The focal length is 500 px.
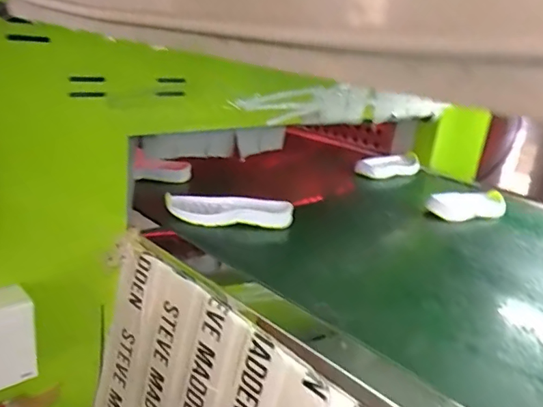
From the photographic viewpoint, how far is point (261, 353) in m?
0.446

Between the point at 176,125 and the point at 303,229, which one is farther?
the point at 303,229

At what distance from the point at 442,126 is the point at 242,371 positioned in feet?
2.635

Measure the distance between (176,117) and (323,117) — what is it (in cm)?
26.6

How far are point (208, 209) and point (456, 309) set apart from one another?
13.39 inches

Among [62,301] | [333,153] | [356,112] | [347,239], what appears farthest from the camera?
[333,153]

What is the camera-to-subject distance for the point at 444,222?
0.818 meters

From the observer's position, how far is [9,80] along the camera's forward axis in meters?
0.455

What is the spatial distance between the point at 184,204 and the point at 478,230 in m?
0.473

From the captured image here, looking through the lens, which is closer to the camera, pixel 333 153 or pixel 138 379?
pixel 138 379

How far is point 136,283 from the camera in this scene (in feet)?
1.875

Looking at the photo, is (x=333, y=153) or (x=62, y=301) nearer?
(x=62, y=301)

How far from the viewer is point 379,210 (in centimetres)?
100.3

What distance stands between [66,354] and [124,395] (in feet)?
0.280

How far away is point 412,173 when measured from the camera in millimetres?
1051

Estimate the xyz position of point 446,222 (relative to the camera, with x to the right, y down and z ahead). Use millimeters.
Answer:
(281, 30, 819)

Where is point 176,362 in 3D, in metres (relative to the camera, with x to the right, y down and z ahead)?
(-0.101, 0.169, 0.529)

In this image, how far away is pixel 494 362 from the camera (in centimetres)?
45.4

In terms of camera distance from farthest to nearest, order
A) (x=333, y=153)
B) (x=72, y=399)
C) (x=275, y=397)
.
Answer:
(x=333, y=153)
(x=72, y=399)
(x=275, y=397)

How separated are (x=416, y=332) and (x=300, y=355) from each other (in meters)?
0.137

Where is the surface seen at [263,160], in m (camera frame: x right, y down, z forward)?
(-0.020, -0.105, 1.234)

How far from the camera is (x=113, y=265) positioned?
0.582 metres

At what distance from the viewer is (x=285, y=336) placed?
43.0cm
